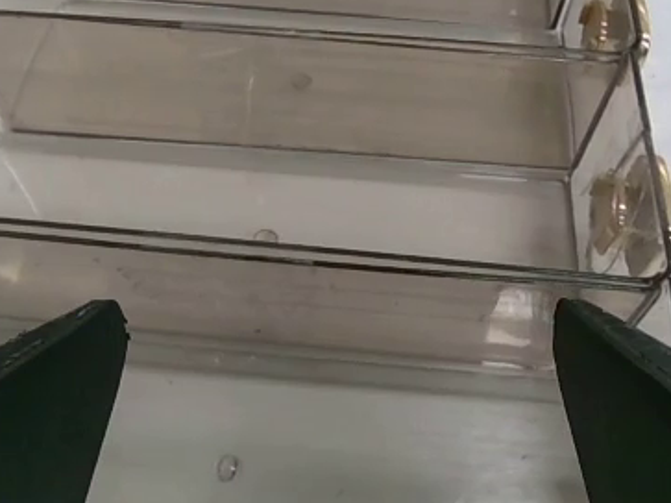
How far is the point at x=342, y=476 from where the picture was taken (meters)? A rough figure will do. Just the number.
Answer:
0.21
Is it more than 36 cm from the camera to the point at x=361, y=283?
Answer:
no
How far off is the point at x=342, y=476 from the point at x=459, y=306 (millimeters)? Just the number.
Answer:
61
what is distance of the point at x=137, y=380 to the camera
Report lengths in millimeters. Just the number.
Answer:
228
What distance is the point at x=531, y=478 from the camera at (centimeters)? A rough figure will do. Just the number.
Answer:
21
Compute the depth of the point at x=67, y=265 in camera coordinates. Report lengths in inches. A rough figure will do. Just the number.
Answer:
8
